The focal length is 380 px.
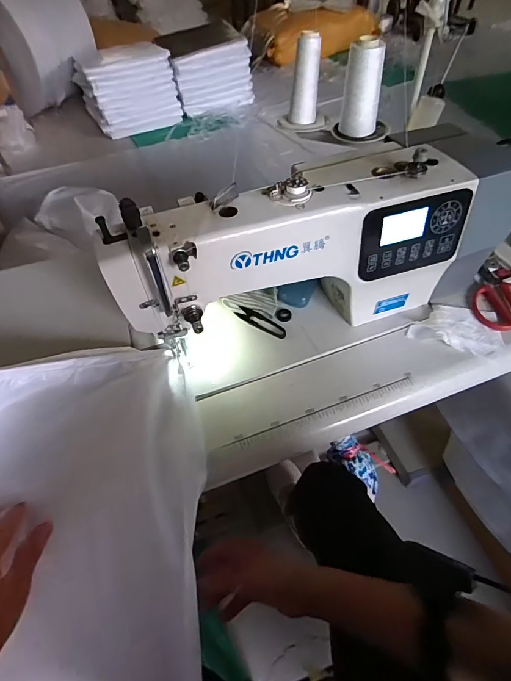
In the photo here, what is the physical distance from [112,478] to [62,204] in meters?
1.827

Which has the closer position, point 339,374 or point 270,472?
point 339,374

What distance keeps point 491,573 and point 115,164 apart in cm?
277.8

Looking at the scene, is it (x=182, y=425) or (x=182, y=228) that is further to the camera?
(x=182, y=425)

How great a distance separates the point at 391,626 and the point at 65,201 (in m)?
2.111

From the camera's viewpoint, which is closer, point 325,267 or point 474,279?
point 325,267

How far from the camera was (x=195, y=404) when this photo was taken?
20.38 inches

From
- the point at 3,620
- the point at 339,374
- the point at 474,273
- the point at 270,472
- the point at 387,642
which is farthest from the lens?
the point at 270,472

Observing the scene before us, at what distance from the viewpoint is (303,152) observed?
7.655 feet

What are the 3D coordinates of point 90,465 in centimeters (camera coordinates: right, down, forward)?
(-20.6, 15.5, 48.2)

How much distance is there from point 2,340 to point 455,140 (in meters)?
0.757

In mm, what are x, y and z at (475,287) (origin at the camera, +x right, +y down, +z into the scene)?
(383, -94, 650)

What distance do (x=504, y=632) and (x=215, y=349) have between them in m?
0.461

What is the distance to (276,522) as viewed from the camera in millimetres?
1075

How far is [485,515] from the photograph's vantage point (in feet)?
3.127

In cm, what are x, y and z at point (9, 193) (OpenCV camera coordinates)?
(-149.1, -89.9, 226.8)

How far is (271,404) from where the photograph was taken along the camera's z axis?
54.3cm

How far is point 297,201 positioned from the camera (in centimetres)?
43.9

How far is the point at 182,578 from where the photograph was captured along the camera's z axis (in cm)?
40.0

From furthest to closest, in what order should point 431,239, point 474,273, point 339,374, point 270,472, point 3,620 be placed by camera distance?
1. point 270,472
2. point 474,273
3. point 339,374
4. point 431,239
5. point 3,620

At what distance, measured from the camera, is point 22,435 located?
488 millimetres

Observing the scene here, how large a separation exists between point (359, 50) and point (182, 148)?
7.187 feet

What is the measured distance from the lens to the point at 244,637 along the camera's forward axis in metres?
0.990
